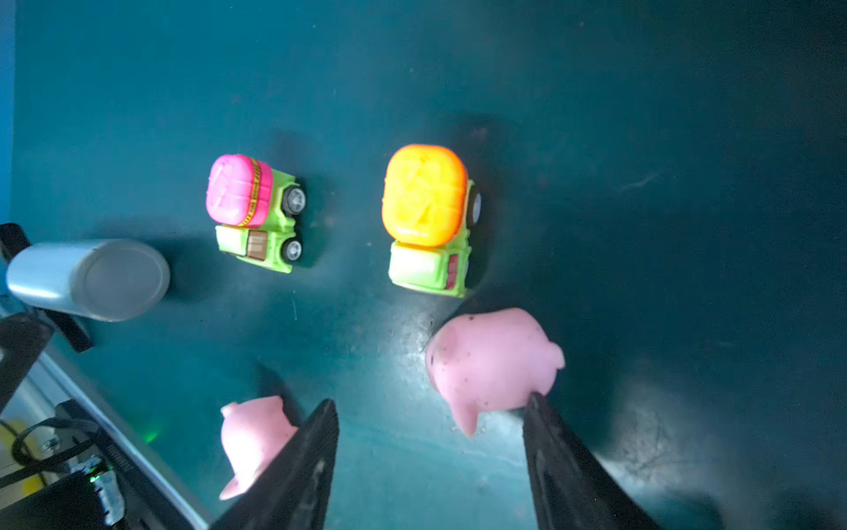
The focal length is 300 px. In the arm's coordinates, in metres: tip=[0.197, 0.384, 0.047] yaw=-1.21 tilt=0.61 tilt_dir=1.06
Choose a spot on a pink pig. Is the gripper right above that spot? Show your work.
Pink pig: at (495, 359)
Where the gripper would land: (434, 398)
Error right in the picture ≈ 0.021 m
Error up in the picture ≈ 0.015 m
Picture right, in the arm's axes = (cos(yaw), sin(yaw)) = (cos(-1.21), sin(-1.21)) = (0.353, -0.936)
Picture up, in the arm's axes = (-sin(yaw), cos(yaw)) = (0.936, 0.353)
Move = error right × picture right + error up × picture up = 0.021 × (0.353, -0.936) + 0.015 × (0.936, 0.353) = (0.021, -0.014) m
New position = tip + move = (0.197, 0.384) + (0.021, -0.014) = (0.218, 0.370) m
Length of the move = √(0.021² + (-0.014)²) = 0.025 m
Lined up (within 0.02 m)? 0.025 ≥ 0.02, so no
